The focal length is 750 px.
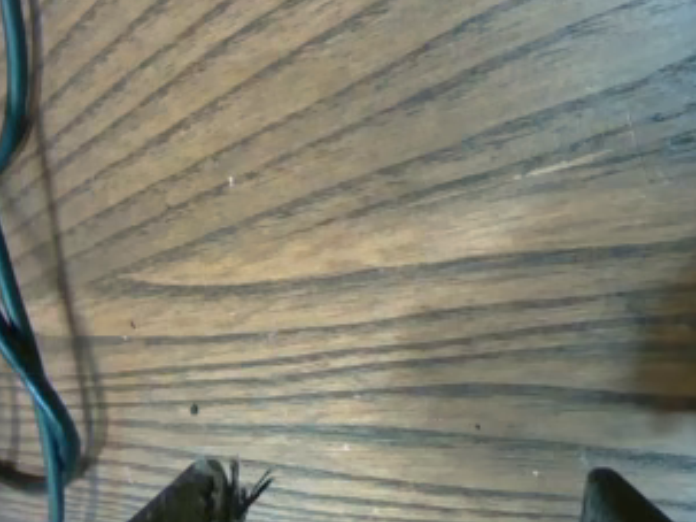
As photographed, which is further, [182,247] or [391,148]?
[182,247]

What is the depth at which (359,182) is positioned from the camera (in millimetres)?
125

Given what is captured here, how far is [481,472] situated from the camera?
0.129 meters

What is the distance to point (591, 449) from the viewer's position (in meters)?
0.113

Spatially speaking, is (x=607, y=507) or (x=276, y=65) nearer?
(x=607, y=507)

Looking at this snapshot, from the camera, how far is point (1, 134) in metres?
0.187

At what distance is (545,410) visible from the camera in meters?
0.116

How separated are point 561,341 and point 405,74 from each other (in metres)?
0.047

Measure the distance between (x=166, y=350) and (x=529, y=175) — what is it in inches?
4.09

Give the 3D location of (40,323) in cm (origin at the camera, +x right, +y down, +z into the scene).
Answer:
(-8.2, 1.7, 21.1)

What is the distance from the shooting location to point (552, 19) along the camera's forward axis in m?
0.095

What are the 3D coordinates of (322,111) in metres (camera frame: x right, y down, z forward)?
(-0.004, -0.025, 0.125)

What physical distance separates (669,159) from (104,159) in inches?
4.81

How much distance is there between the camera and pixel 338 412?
0.147 meters

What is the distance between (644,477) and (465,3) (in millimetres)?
74

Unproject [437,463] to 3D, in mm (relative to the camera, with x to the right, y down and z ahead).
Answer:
(16, 36, 134)

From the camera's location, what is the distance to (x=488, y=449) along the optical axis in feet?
0.413

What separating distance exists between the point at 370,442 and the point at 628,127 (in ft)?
0.258

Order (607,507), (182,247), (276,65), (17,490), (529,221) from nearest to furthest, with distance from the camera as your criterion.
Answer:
(607,507) → (529,221) → (276,65) → (182,247) → (17,490)

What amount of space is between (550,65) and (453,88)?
16mm

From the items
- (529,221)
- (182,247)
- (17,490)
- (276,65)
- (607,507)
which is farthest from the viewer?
(17,490)

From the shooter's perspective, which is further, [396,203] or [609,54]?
[396,203]

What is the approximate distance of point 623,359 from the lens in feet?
0.343
